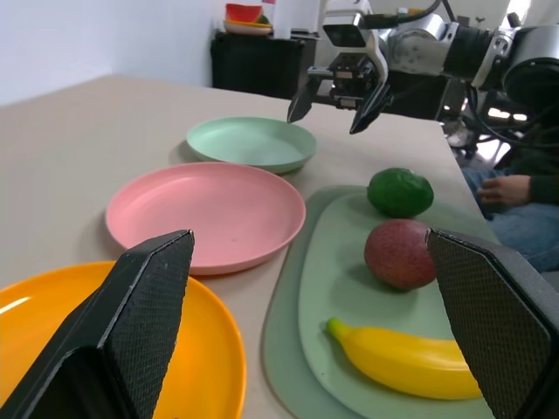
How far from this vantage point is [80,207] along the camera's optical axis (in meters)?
0.358

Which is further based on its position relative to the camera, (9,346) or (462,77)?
(462,77)

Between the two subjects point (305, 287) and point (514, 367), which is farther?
point (305, 287)

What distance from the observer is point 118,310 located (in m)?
0.061

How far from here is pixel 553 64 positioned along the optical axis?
1.090ft

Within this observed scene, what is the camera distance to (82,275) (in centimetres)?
26.1

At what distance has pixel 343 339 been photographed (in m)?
0.224

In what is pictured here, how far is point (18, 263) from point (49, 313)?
0.075 metres

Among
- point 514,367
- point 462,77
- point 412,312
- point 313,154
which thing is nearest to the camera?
point 514,367

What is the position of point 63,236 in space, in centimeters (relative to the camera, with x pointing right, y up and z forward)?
(-20.0, -2.3, 31.5)

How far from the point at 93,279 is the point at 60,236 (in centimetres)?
8.6

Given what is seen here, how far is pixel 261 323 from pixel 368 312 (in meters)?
0.082

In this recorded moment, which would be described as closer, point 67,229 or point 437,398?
point 437,398

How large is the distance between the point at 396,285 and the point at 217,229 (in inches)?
6.83

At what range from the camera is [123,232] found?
0.313 metres

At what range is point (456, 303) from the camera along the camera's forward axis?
8.6cm

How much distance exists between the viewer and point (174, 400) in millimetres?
197

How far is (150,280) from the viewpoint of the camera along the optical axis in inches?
2.84

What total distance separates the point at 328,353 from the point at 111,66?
90.0 cm

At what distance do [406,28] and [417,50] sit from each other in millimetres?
27

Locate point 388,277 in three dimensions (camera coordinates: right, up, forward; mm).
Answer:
(87, -52, 272)

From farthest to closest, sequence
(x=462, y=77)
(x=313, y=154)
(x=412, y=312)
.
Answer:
(x=313, y=154), (x=462, y=77), (x=412, y=312)

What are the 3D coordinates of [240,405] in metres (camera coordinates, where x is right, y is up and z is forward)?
(-0.020, -0.102, 0.178)
